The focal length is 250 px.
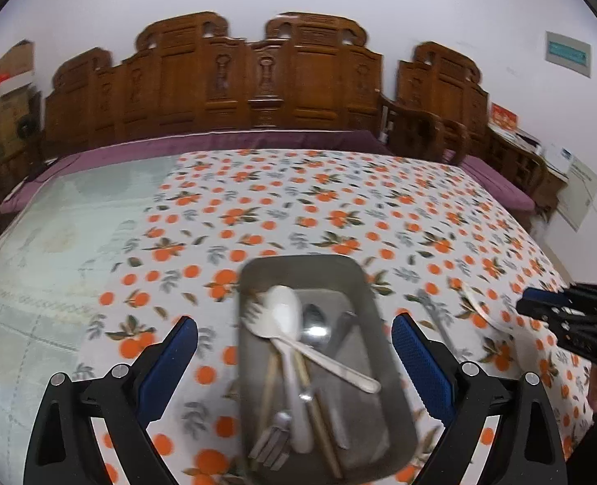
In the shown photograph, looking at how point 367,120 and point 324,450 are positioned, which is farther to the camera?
point 367,120

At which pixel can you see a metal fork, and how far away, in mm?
(271, 440), 158 mm

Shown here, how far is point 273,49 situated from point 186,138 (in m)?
0.62

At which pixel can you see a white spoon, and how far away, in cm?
(286,312), 23.0 cm

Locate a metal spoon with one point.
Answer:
(316, 324)

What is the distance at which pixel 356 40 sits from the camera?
97.0 cm

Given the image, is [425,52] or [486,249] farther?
[425,52]

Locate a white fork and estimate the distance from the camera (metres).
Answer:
(262,330), 0.220 metres

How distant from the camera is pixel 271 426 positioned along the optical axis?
0.17 metres

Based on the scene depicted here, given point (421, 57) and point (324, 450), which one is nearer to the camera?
point (324, 450)

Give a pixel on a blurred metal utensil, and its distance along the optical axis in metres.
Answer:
(435, 317), 0.264 metres

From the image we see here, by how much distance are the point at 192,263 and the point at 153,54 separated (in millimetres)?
1317

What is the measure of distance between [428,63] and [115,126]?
5.912 ft

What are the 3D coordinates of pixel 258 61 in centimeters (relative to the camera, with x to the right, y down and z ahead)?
(-19.2, -89.1, 100.1)

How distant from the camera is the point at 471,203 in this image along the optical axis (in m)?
0.51

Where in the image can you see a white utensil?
(526,351)

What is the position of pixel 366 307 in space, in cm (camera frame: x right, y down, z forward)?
(6.6, 6.3, 23.3)

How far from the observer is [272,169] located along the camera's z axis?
52.4cm

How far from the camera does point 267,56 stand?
0.99m

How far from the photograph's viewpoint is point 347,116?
1.16 metres

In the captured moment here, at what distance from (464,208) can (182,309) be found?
1.885 feet

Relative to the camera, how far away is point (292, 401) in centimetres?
18.4

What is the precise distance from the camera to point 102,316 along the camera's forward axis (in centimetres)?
22.4
